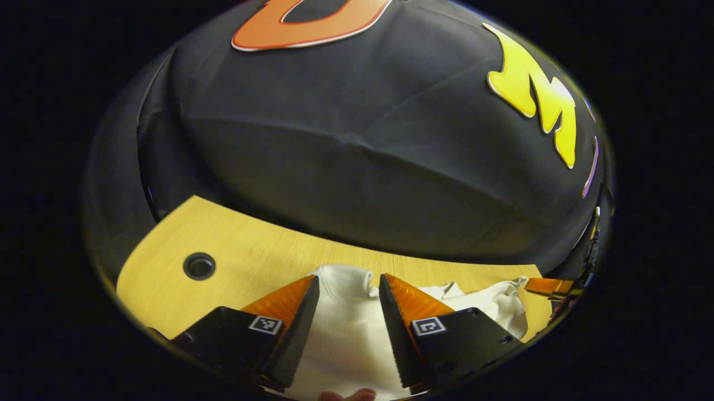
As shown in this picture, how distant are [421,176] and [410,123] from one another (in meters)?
0.098

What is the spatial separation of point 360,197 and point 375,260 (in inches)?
5.50

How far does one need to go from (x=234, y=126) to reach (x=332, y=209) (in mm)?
246

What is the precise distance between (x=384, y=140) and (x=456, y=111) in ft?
0.417

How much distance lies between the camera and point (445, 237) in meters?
0.371

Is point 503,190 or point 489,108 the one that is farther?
point 503,190

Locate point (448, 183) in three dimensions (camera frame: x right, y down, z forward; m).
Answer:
(0.162, -0.042, 0.284)

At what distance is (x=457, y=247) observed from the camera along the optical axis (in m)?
0.391

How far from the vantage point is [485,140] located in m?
0.228

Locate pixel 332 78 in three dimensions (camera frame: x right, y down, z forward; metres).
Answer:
(-0.033, -0.194, 0.182)

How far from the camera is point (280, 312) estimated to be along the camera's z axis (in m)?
0.078

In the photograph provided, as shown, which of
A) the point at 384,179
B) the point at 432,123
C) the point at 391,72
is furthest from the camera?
the point at 384,179

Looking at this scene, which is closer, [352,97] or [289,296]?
[289,296]

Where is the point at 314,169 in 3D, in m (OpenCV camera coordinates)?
(-0.066, -0.062, 0.270)

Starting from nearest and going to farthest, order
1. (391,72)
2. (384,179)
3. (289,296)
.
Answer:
1. (289,296)
2. (391,72)
3. (384,179)

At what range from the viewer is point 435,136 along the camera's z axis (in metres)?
0.231

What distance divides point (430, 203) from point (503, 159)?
188 millimetres

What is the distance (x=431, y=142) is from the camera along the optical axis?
0.238 m

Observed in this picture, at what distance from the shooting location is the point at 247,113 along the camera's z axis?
0.673 ft

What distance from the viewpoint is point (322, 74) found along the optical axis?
0.178 m

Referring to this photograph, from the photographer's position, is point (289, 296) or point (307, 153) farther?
point (307, 153)

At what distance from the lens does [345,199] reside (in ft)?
1.000

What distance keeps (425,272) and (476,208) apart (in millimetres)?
187
